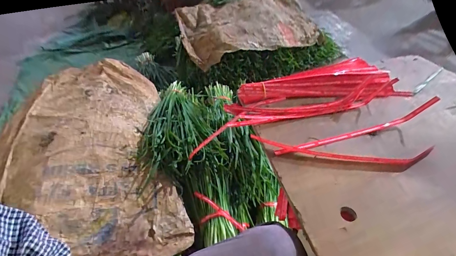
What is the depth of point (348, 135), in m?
0.449
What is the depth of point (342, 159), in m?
0.437
